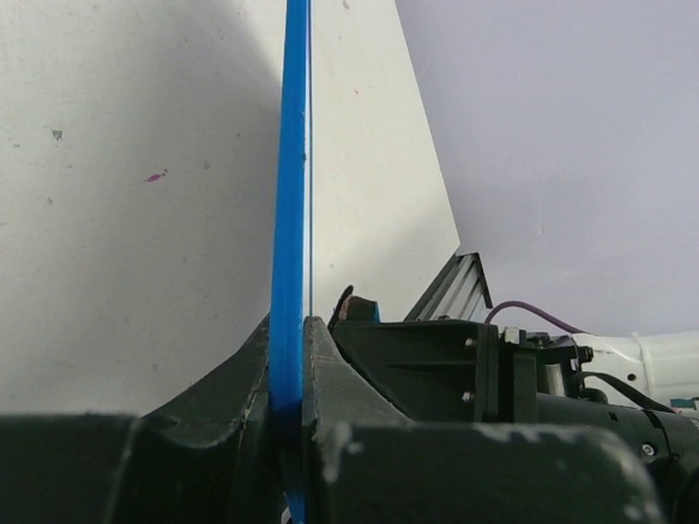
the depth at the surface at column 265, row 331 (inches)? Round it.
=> 5 inches, roughly.
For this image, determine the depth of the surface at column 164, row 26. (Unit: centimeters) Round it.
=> That's 29 centimeters.
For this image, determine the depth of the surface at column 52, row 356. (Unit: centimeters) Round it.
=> 20 centimeters.
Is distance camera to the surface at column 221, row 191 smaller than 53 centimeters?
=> Yes.
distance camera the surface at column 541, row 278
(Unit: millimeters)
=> The surface at column 541, row 278 sits about 775 millimeters away.
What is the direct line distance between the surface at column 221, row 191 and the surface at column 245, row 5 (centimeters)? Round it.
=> About 15 centimeters.
